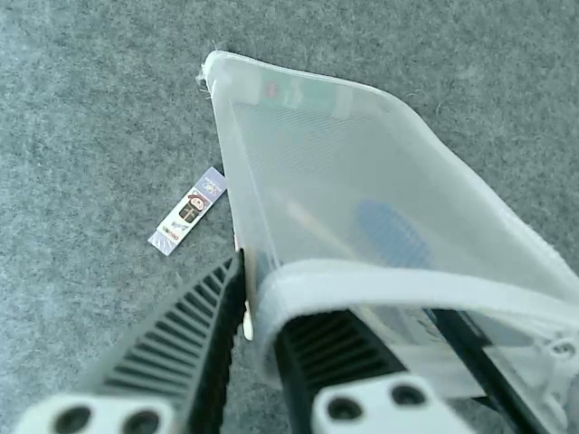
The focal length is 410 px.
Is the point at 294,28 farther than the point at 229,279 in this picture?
Yes

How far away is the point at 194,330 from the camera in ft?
0.31

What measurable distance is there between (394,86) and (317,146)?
71 millimetres

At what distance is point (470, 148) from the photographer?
283 mm

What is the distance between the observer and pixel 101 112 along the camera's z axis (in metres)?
0.24

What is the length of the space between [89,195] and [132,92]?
6.7 cm

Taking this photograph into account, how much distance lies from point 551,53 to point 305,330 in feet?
0.99

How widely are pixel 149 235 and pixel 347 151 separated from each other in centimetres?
13.4

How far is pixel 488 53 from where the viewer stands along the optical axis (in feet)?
0.93

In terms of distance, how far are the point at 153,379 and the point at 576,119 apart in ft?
1.10

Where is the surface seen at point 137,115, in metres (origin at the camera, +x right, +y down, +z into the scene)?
(-0.093, -0.064, 0.248)

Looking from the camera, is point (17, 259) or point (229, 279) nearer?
point (229, 279)

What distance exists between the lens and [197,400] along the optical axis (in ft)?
0.25

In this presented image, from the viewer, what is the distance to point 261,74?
0.837 ft

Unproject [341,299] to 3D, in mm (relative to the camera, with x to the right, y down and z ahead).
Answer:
(13, 19, 100)

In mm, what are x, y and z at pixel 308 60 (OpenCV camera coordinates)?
(12, -103, 263)

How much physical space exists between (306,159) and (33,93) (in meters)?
0.16

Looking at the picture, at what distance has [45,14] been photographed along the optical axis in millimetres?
238

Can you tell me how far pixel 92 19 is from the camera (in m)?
0.24

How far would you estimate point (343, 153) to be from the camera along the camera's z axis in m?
0.26

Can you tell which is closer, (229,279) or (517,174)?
(229,279)
